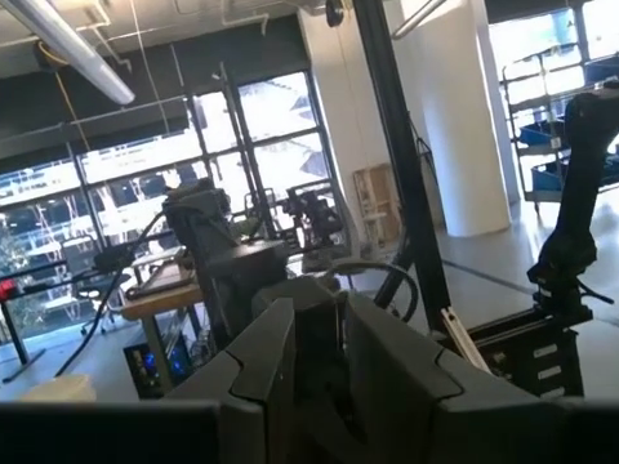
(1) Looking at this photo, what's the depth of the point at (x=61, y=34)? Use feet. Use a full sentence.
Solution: The picture puts the point at (x=61, y=34) at a depth of 9.1 feet.
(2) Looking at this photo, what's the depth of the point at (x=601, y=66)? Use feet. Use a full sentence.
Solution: The picture puts the point at (x=601, y=66) at a depth of 14.8 feet.
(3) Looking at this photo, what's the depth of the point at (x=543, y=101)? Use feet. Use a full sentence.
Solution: The picture puts the point at (x=543, y=101) at a depth of 14.9 feet.
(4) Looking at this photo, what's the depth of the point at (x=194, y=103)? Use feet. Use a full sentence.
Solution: The picture puts the point at (x=194, y=103) at a depth of 14.8 feet.
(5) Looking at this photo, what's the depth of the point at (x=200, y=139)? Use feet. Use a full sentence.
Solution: The picture puts the point at (x=200, y=139) at a depth of 15.0 feet.
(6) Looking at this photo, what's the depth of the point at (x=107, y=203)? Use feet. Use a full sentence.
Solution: The picture puts the point at (x=107, y=203) at a depth of 14.5 feet.
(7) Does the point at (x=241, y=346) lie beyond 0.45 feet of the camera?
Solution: no
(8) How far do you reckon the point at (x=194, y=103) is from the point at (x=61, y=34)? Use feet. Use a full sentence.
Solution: From the point at (x=194, y=103) to the point at (x=61, y=34) it is 5.9 feet.
